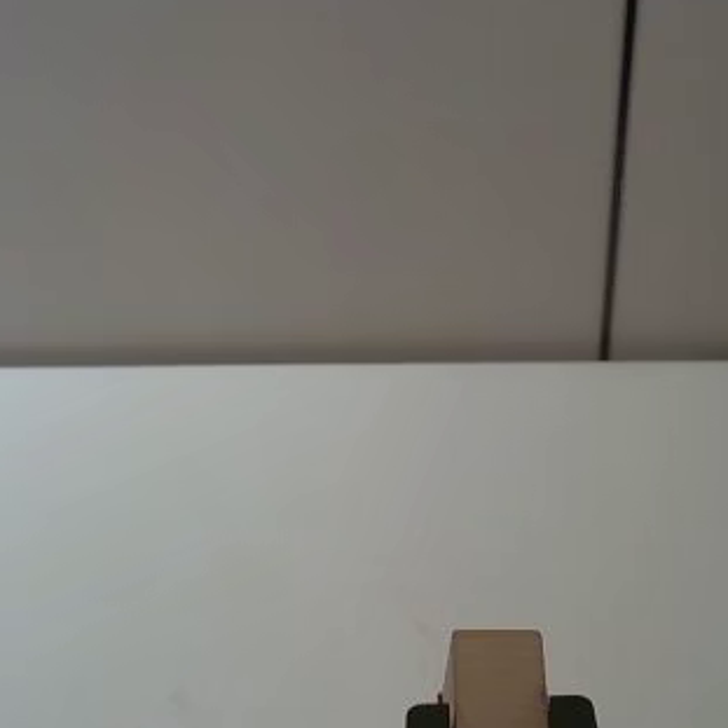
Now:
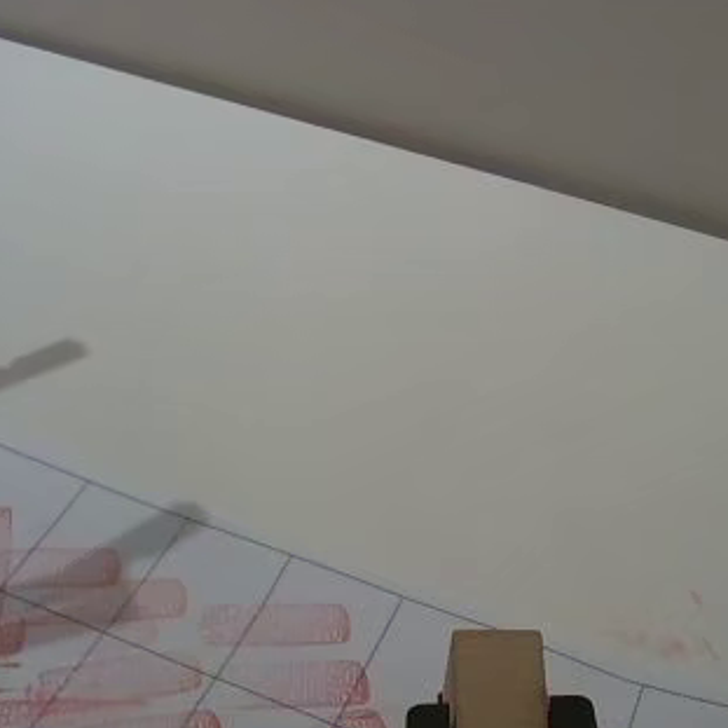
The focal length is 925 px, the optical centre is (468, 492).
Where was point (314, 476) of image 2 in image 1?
out of view
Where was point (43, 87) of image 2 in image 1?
out of view
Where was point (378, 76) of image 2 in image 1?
out of view
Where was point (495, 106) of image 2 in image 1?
out of view
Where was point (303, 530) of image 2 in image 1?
out of view
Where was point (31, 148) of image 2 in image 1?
out of view
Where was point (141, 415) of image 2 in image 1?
out of view
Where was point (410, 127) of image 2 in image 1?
out of view
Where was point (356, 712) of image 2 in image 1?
out of view
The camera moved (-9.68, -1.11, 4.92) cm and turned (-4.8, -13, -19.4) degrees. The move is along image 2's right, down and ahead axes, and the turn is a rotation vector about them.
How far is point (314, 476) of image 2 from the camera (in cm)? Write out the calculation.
In image 1: out of view, so can't triangulate
Estimated depth ≈ 27.1 cm
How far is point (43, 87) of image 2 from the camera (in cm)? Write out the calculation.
In image 1: out of view, so can't triangulate
Estimated depth ≈ 38.3 cm
